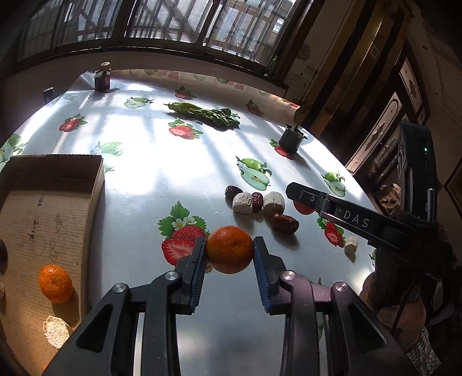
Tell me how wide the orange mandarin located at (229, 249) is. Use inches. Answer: about 1.2 inches
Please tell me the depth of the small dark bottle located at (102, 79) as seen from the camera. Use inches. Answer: about 14.1 inches
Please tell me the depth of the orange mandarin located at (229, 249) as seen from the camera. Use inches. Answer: about 4.2 inches
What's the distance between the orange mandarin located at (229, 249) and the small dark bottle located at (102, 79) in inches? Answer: about 24.4 inches
